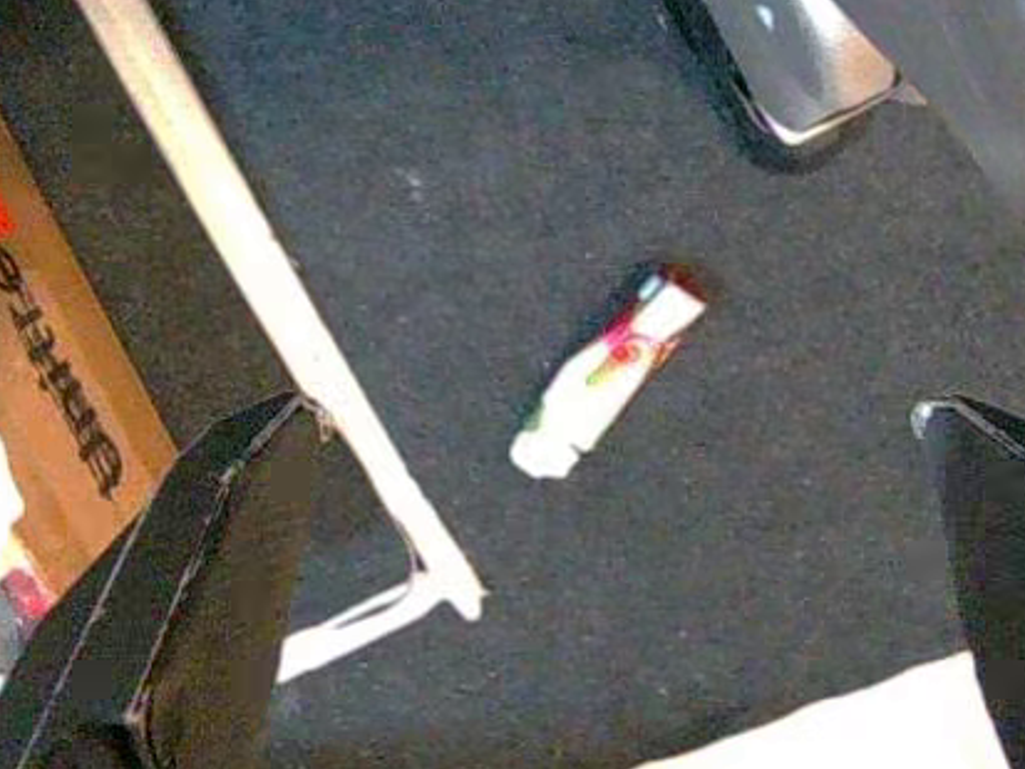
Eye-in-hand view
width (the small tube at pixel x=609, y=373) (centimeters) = 4.4
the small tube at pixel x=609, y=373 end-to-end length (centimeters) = 16.1
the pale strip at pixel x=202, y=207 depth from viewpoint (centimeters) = 60.6
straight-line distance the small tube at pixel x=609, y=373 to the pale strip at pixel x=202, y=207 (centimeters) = 26.2
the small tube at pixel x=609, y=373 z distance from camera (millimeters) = 614
